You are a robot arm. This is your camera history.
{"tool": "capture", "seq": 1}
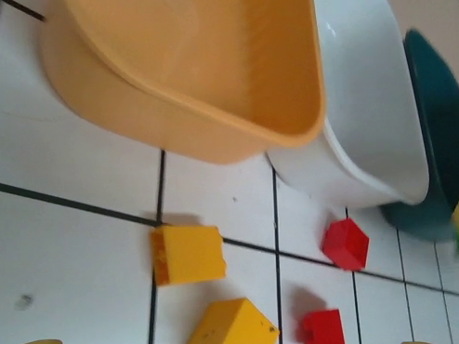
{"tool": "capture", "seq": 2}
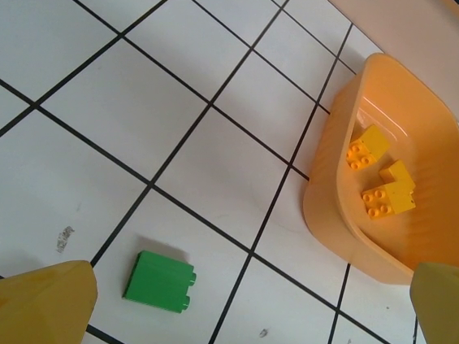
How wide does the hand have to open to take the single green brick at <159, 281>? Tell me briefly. Best guess: 4 cm.
